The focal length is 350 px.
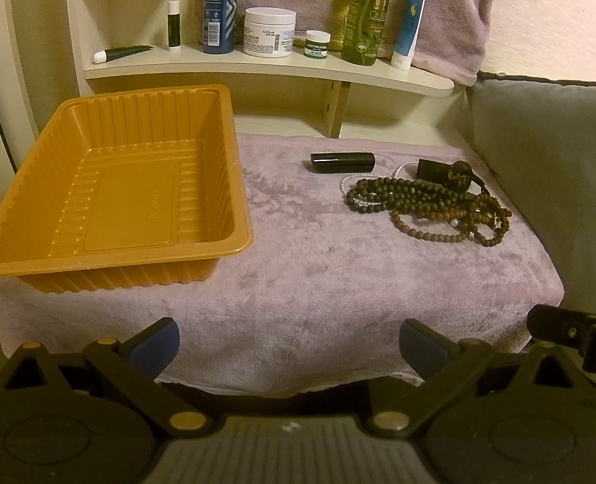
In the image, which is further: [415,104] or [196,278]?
[415,104]

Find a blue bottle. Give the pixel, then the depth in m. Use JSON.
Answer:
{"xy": [219, 3], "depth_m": 0.322}

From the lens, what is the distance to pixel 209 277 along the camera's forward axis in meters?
0.266

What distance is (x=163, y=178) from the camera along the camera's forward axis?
34.2 centimetres

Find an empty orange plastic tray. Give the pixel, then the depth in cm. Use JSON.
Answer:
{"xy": [122, 193], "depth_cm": 31.9}

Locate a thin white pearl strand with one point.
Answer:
[343,184]

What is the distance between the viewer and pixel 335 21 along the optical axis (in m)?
0.390

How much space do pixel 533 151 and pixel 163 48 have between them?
0.500 meters

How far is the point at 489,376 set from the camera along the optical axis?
7.7 centimetres

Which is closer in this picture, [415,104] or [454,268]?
[454,268]

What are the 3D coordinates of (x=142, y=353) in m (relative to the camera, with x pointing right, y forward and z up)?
(-0.050, 0.099, -0.036)

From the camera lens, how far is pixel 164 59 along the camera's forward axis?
1.166 feet

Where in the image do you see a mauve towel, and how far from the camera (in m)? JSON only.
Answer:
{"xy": [299, 268], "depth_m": 0.285}

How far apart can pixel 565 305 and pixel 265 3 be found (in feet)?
1.735

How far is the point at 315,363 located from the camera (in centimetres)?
29.0

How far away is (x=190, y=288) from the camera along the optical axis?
258 mm

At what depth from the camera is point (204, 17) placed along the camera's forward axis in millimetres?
339

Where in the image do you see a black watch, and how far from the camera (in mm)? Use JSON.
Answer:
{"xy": [457, 173], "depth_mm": 368}

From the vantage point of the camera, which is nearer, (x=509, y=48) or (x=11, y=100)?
(x=11, y=100)

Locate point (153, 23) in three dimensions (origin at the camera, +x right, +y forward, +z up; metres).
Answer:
(-0.197, 0.376, 0.299)

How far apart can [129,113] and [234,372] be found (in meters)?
0.310

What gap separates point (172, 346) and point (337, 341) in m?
0.183

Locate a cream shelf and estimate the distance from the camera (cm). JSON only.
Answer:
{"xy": [252, 66], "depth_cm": 36.0}
